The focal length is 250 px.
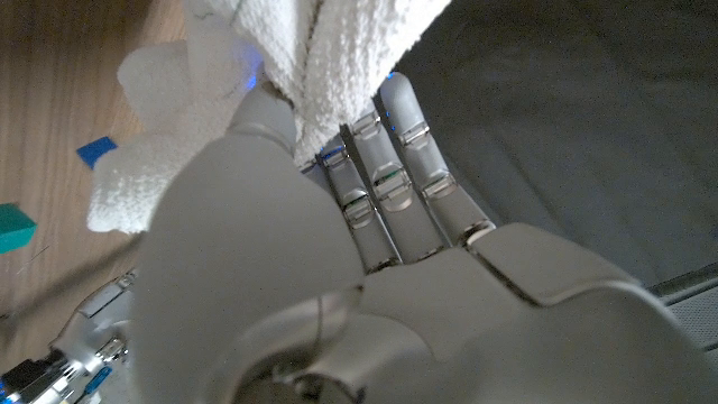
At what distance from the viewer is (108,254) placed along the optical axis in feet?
1.287

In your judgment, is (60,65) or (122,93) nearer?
(60,65)

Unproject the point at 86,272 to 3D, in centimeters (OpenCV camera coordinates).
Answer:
(-40.3, 8.8, 37.8)

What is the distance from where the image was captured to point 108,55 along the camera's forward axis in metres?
0.186

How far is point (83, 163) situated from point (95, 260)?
223 mm

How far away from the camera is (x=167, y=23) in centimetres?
20.4

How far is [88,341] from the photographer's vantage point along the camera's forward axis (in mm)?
317

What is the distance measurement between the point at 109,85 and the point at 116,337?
317 millimetres

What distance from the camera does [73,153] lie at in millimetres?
220

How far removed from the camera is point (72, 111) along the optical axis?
0.639 feet

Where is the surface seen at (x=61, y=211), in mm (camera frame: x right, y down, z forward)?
(-299, 3, 256)

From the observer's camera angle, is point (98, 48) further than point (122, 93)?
No

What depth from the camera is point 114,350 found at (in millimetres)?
328

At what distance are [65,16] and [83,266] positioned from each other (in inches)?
13.69

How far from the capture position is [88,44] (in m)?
0.171

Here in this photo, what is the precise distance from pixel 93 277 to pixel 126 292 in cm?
10.6
